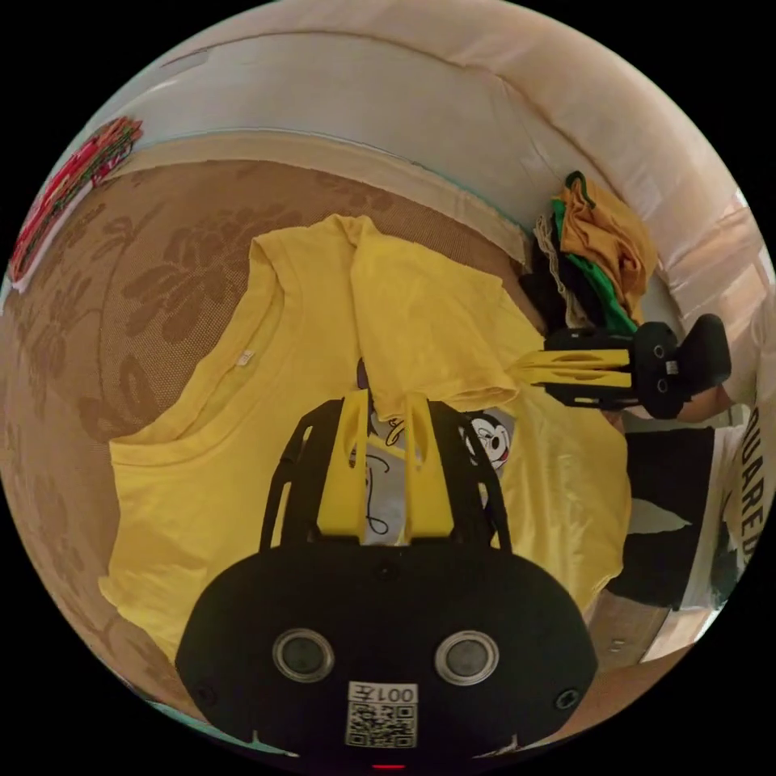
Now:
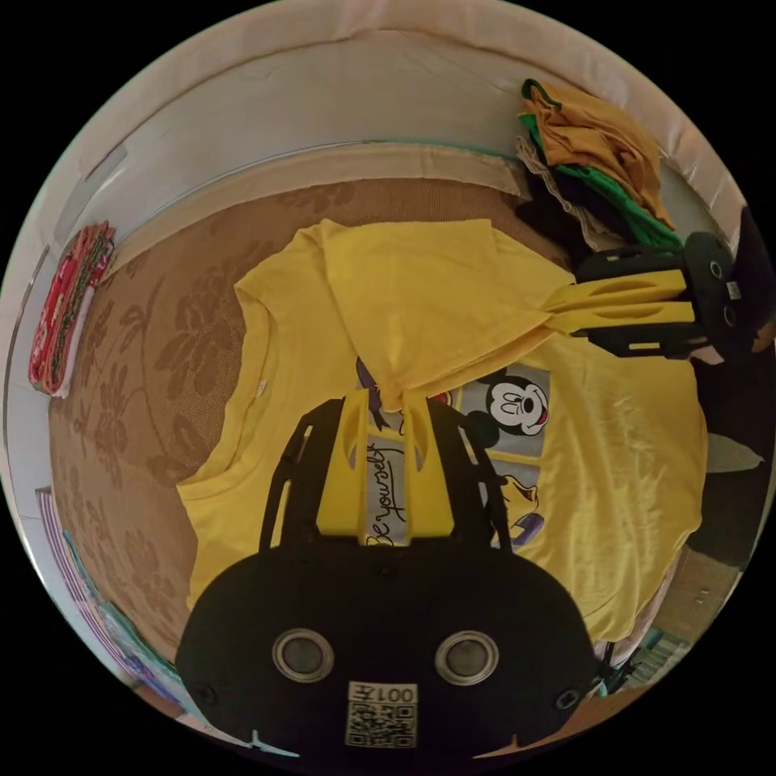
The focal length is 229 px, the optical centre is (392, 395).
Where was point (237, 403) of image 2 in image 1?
[212, 365]
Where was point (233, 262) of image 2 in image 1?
[252, 215]
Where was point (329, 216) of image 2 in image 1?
[367, 215]
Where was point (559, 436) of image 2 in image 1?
[514, 474]
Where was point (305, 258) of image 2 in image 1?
[331, 243]
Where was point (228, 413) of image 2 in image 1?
[198, 373]
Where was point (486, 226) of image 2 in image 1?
[497, 284]
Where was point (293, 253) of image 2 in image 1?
[322, 233]
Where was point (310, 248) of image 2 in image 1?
[339, 236]
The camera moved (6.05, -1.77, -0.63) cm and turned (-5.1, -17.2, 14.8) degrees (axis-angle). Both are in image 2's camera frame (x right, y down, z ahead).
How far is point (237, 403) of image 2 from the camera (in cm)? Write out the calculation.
Same point in image 1: (212, 365)
Lens distortion: too large to triangulate
Estimated depth ≈ 22.6 cm
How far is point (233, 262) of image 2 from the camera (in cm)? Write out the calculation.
Same point in image 1: (252, 215)
Lens distortion: too large to triangulate
Estimated depth ≈ 26.4 cm
